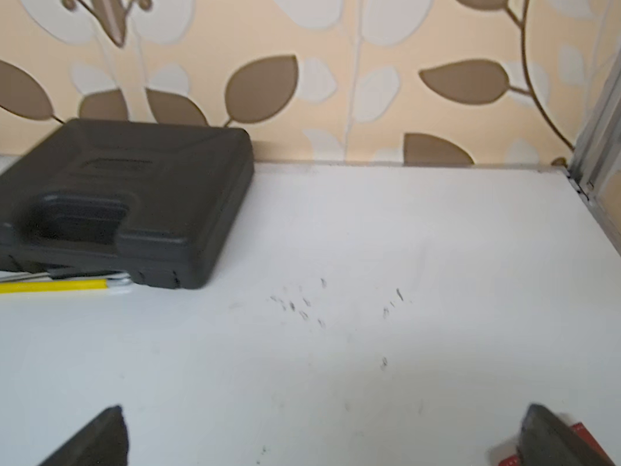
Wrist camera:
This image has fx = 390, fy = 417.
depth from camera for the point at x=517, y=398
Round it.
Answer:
0.29 m
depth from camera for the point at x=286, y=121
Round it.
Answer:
0.51 m
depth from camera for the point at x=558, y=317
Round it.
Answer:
0.34 m
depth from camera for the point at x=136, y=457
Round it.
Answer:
0.27 m
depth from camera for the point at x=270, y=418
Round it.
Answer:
0.29 m
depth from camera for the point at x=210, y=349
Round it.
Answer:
0.33 m
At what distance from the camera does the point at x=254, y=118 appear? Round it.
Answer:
0.51 m
